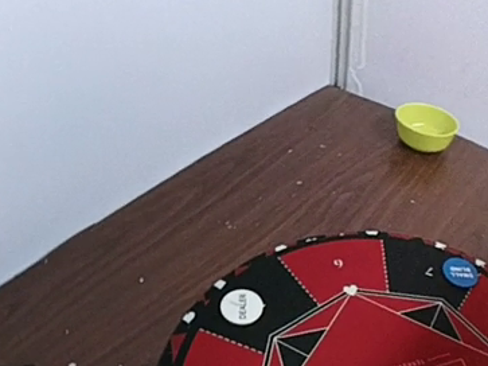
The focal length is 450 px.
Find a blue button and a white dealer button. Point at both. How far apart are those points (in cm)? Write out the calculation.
Blue button: pixel (460, 271), depth ≈ 49.5 cm
White dealer button: pixel (242, 304), depth ≈ 50.0 cm
Difference across the image ≈ 27.9 cm
Depth difference = 50.0 - 49.5 = 0.5 cm
Straight-line distance = sqrt(difference across the image^2 + depth difference^2) = sqrt(27.9^2 + 0.5^2) = 27.9 cm
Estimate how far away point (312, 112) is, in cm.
81.1
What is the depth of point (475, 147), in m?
0.689
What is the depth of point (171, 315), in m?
0.507
